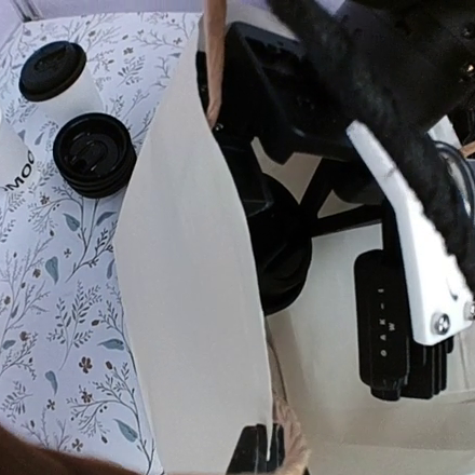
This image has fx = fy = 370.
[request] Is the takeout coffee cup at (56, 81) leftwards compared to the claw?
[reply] yes
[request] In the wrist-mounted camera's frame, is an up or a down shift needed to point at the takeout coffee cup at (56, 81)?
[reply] That's a move up.
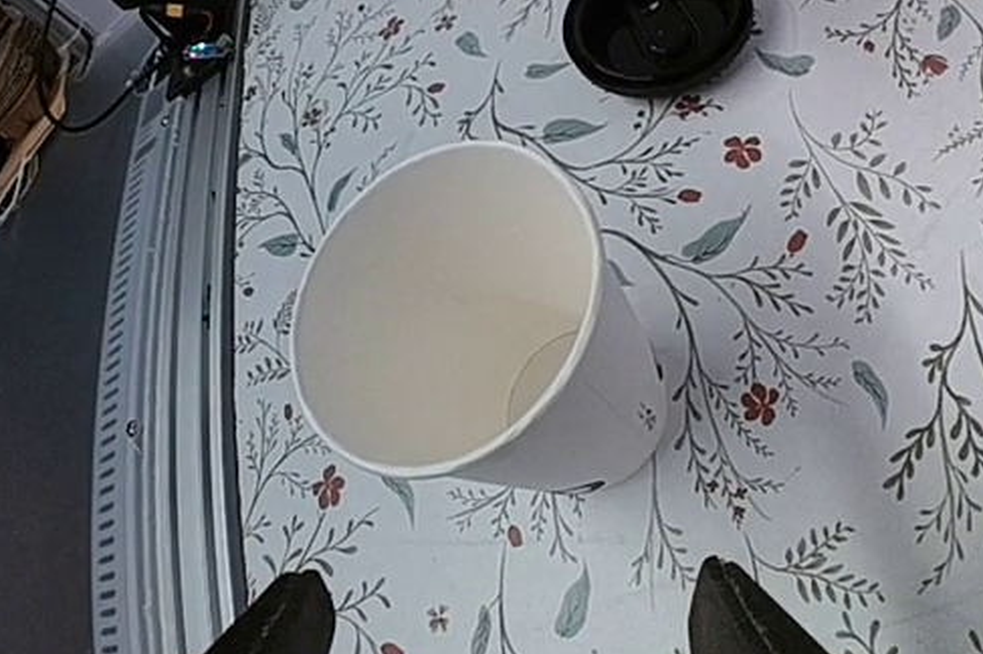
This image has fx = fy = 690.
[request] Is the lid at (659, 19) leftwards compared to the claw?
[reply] no
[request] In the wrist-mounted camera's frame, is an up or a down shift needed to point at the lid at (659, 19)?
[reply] That's a move up.
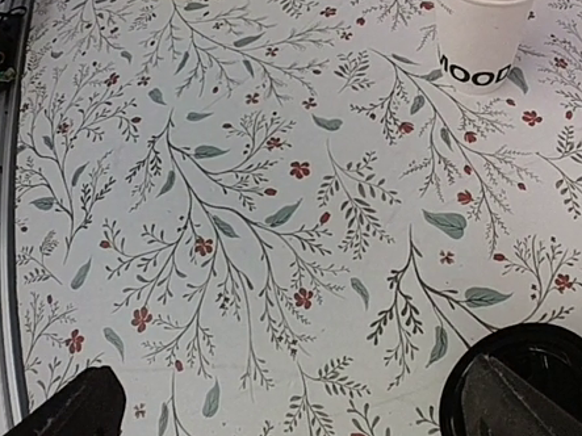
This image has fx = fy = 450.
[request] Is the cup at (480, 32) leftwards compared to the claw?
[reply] no
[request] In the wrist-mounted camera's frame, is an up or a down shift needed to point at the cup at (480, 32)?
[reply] That's a move up.
